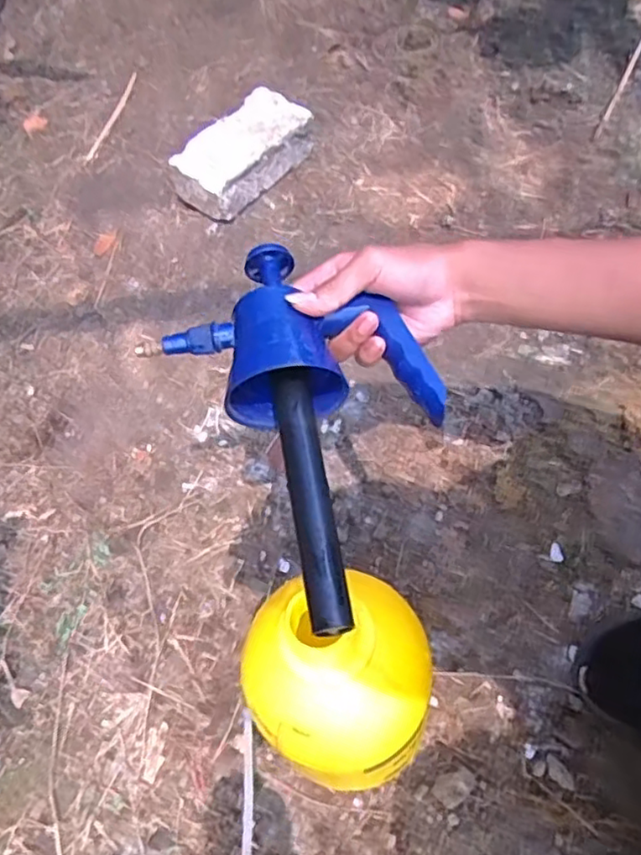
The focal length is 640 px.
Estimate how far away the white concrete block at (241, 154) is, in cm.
90.9
